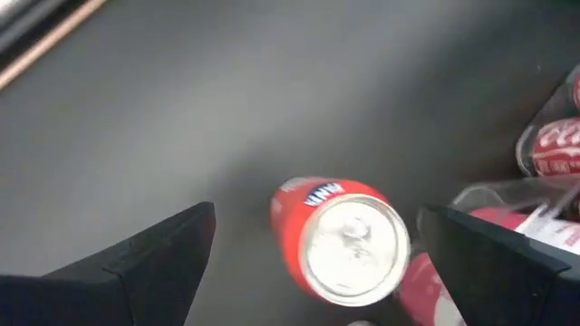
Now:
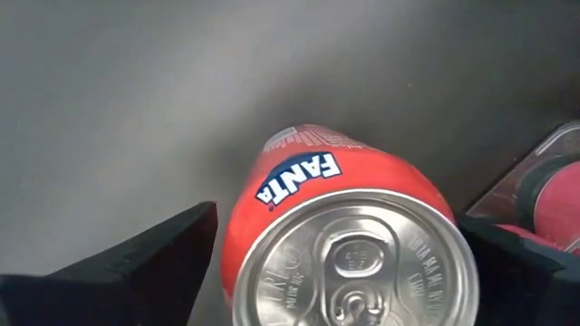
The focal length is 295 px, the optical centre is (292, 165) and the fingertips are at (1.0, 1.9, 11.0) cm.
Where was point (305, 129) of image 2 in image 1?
[308, 177]
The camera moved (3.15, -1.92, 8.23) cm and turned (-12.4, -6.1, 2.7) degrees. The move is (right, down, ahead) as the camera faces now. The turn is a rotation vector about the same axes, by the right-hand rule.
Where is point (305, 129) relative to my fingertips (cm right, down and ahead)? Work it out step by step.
In image 1: (308, 177)
Lens distortion: small
With the camera's turn undone = (308, 177) rotated by (12.4, 6.1, -2.7) degrees = (339, 111)
Disparity in x = 339 - 305 = 34 px
Pixels from centre = 339 - 292 = 47 px
Depth = (focal length * move right - pixels from centre * move ahead) / disparity = (295 * 3.15 - 47 * 8.23) / 34 = (929.25 - 386.81) / 34 = 542.44 / 34 = 16.0 cm
Right of the camera = (x - centre x) * depth / focal length = (305 - 292) * 16.0 / 295 = 0.7 cm
Down from the camera = (y - centre y) * depth / focal length = (129 - 165) * 16.0 / 295 = -2.0 cm
Offset = (right, down, depth) - fingertips = (0.7, -2.0, 16.0) - (1.0, 1.9, 11.0) = (-0.3, -3.9, 5.0) cm
Is that point where the fingertips would close? no
